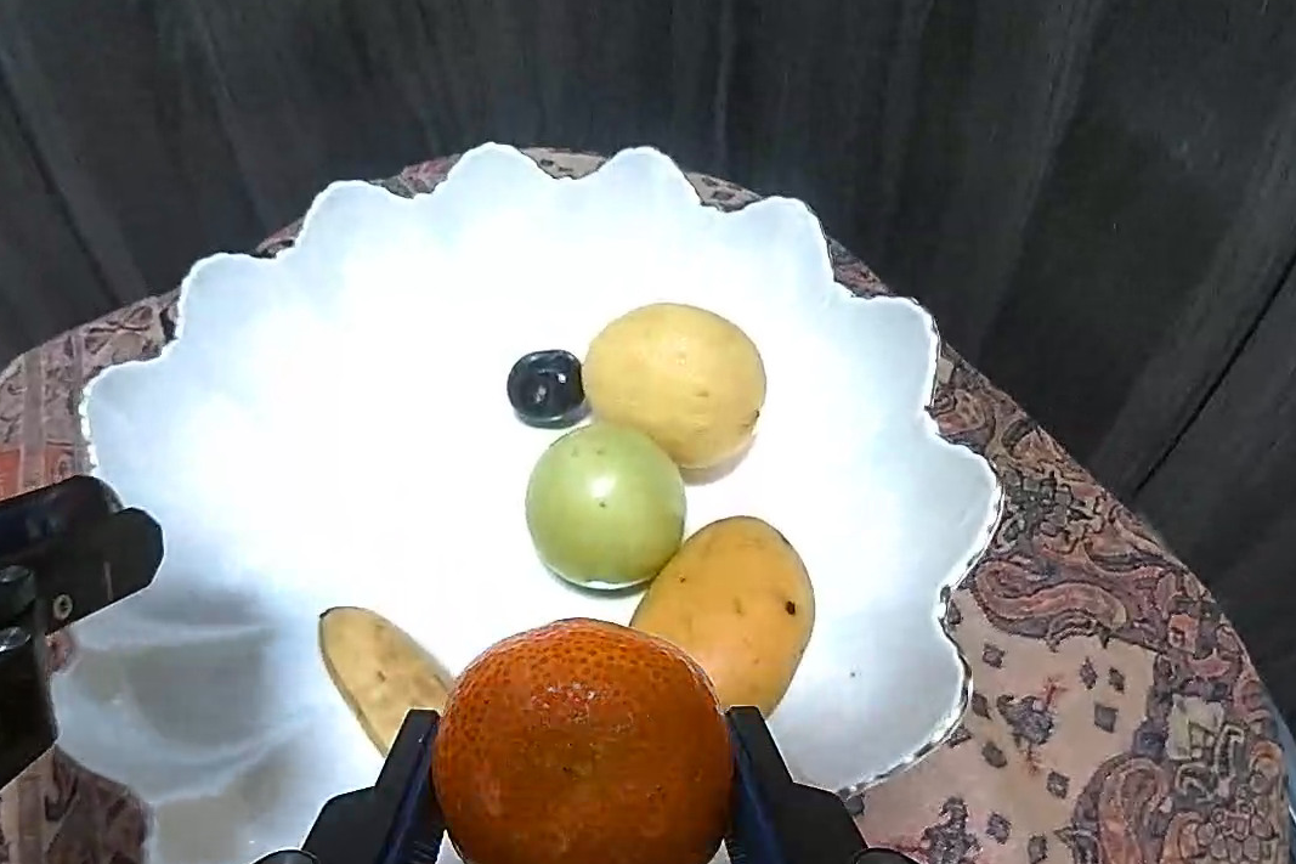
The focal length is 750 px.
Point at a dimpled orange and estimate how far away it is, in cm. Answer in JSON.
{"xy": [579, 744], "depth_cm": 9.1}
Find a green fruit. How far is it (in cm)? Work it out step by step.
Position in the image: (606, 497)
Endpoints: (595, 587), (616, 425)
Apparent span = sqrt((616 - 595)^2 + (587 - 425)^2) = 163 px
True span ≈ 4.7 cm
Depth = focal length * true span / apparent span = 750 * 4.7 / 163 = 21.6 cm
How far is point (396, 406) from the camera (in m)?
0.280
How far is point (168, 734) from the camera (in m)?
0.183
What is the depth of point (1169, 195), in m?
0.207
